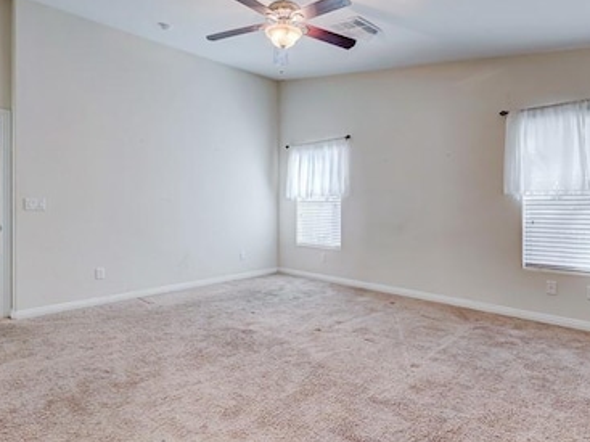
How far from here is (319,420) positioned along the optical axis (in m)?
2.49

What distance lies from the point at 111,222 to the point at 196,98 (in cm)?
185

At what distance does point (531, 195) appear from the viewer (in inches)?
172

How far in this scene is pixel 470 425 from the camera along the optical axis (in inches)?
95.9

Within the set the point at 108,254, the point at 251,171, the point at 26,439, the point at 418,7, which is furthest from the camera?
the point at 251,171

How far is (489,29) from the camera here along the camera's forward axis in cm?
381

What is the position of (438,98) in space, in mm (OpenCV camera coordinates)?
(1616, -1386, 4999)

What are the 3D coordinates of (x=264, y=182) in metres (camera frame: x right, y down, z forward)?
(-0.44, -0.58, 6.59)

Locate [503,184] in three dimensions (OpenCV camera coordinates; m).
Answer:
(2.12, -0.38, 4.53)

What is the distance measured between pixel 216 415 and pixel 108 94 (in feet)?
12.0

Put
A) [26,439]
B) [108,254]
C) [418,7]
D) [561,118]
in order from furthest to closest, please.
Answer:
[108,254]
[561,118]
[418,7]
[26,439]

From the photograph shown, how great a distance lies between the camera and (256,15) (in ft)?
13.0

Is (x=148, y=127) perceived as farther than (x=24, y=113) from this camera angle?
Yes

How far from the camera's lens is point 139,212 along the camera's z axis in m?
5.17

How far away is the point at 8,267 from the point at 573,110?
5447mm

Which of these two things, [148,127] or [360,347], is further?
[148,127]

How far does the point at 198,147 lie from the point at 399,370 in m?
3.75

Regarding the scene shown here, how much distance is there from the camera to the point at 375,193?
564 centimetres

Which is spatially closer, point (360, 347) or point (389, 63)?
point (360, 347)

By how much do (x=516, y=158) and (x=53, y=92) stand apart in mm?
4606

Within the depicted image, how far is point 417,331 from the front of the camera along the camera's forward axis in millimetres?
4027

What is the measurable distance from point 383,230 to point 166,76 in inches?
126

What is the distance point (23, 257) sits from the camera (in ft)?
14.2
